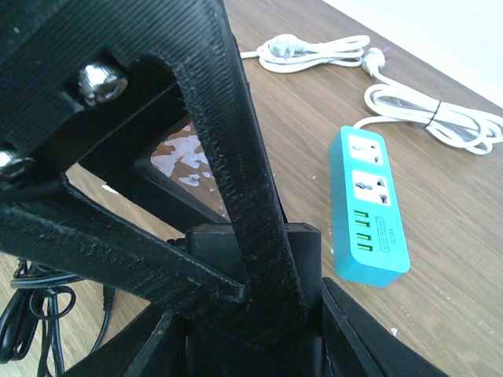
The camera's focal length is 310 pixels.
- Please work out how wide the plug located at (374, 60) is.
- Approximately 0.036 metres
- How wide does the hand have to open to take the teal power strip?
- Approximately 0.056 metres
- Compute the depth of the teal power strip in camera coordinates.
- Approximately 0.230 metres
